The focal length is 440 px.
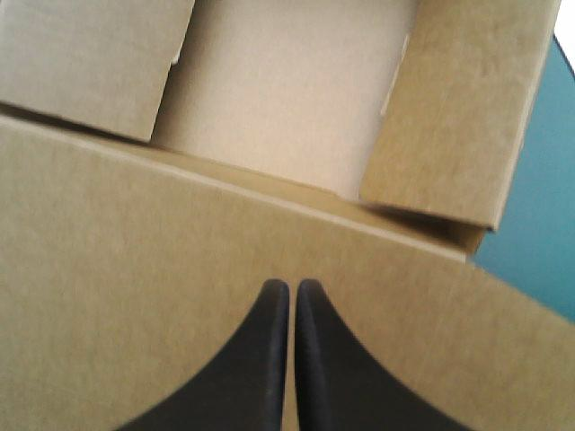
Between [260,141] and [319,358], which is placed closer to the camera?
[319,358]

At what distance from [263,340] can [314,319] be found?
14 mm

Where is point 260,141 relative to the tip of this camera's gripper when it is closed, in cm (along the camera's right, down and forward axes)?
(-2.1, -7.2, 20.6)

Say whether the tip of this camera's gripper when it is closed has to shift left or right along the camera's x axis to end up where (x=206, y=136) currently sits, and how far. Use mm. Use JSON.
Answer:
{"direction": "left", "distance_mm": 62}

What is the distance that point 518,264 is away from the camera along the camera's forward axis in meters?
0.29

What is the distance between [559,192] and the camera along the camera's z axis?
0.29 meters

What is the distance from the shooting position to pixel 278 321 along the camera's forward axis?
0.310 feet

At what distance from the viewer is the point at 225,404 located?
2.56 inches

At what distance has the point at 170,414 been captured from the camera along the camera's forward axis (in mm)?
62

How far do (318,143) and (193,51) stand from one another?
0.12 m

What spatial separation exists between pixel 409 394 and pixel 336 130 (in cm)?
26.2

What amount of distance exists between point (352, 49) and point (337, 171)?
89mm

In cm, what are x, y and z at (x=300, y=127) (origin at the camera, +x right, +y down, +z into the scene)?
(1.0, -4.9, 32.4)

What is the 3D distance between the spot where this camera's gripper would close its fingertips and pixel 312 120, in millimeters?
219

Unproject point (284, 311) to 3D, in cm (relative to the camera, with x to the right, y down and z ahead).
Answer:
(0.0, 2.6, 10.0)

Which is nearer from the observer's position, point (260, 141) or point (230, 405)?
point (230, 405)

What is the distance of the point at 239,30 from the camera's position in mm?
337

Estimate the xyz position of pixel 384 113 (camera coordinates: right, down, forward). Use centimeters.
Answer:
(6.8, -5.7, 31.1)

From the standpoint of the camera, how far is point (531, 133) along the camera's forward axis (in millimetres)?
298

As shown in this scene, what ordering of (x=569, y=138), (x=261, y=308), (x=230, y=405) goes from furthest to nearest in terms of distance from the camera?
(x=569, y=138) > (x=261, y=308) > (x=230, y=405)

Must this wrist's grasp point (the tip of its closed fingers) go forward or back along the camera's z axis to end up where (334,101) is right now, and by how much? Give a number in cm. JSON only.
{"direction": "forward", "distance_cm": 19.9}

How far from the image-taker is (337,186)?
1.038ft

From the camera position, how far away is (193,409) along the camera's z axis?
63 millimetres

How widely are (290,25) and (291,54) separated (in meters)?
0.02

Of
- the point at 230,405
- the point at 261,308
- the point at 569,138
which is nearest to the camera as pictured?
the point at 230,405

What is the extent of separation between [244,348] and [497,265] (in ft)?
0.85

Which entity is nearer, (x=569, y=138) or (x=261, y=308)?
(x=261, y=308)
